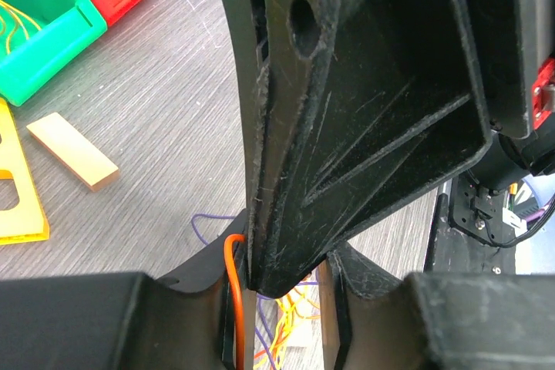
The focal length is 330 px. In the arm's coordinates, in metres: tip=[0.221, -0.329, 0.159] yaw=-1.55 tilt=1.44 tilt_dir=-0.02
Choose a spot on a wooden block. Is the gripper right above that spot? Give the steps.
Wooden block: pixel (53, 131)
Spot straight below the gripper: (290, 226)
Offset right in the picture ≈ -0.167 m
Offset up in the picture ≈ 0.120 m
Picture right, in the arm's axes = (cos(yaw), sin(yaw)) = (cos(-1.55), sin(-1.55)) = (0.021, -1.000)
Picture up, in the arm's axes = (-sin(yaw), cos(yaw)) = (1.000, 0.021)
Move = offset right × picture right + offset up × picture up = -0.167 × (0.021, -1.000) + 0.120 × (1.000, 0.021) = (0.116, 0.170) m
Target = tip + move = (0.221, -0.329) + (0.116, 0.170) = (0.337, -0.159) m
Length of the move = √(0.116² + 0.170²) = 0.206 m
Lined up (within 0.02 m)? 0.206 ≥ 0.02, so no
